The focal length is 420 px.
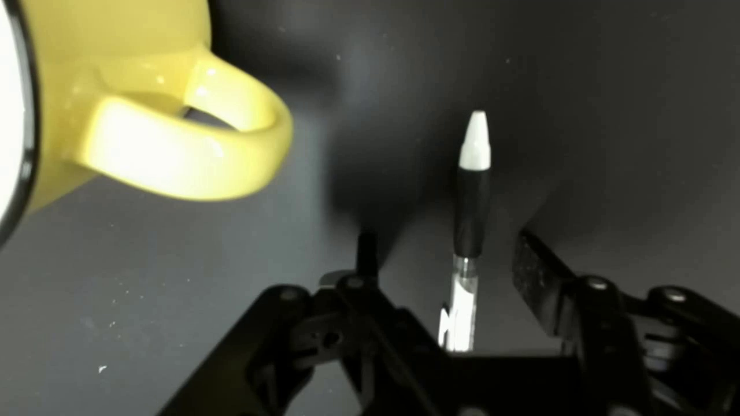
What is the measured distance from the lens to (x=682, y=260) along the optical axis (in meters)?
0.169

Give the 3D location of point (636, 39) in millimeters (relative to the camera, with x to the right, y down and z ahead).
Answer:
(84, -55, 136)

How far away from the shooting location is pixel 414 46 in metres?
0.138

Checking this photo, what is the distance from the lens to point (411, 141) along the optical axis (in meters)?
0.152

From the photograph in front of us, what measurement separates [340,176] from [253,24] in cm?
5.8

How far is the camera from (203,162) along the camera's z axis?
8.2 cm

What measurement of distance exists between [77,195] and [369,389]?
0.137 metres

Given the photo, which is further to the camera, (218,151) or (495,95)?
(495,95)

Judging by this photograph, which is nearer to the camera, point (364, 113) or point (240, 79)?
point (240, 79)

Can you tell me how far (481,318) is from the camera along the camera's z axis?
184mm

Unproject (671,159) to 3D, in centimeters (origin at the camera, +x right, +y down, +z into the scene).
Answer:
(10.7, -1.8, 15.2)

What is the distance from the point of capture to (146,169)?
8.0 centimetres

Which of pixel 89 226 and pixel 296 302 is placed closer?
pixel 296 302

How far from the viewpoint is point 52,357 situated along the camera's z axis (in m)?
0.201

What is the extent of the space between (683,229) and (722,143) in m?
0.034

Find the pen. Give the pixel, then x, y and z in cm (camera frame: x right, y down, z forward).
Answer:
(471, 208), at (3.6, 0.0, 15.3)

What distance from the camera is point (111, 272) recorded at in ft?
0.589

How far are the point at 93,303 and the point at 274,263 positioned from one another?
3.36 inches
